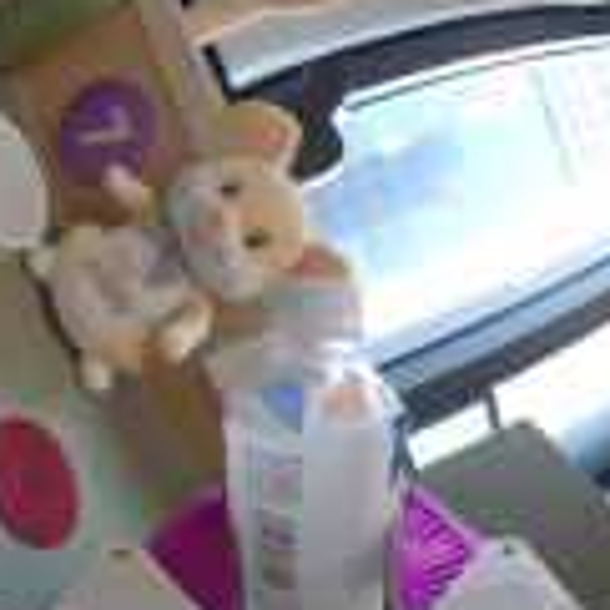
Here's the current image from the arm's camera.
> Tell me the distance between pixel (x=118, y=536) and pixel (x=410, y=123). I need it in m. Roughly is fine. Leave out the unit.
1.07
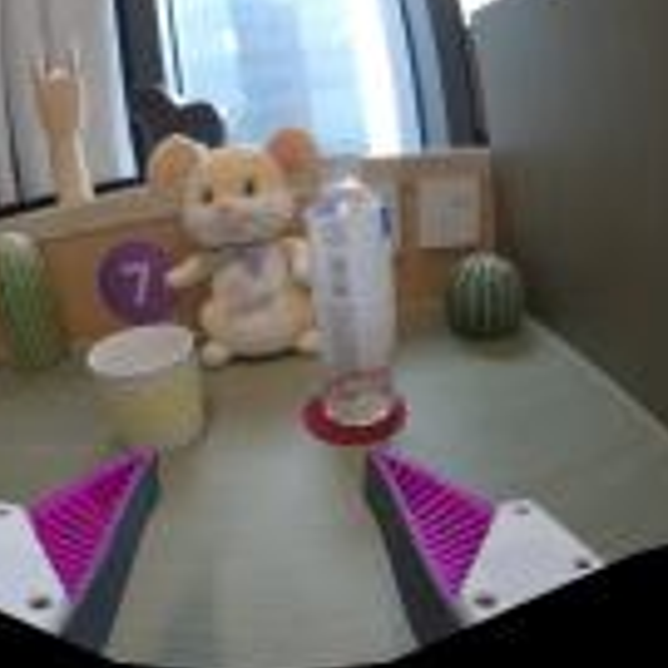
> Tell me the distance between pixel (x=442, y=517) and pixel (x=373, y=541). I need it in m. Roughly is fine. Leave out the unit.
0.16
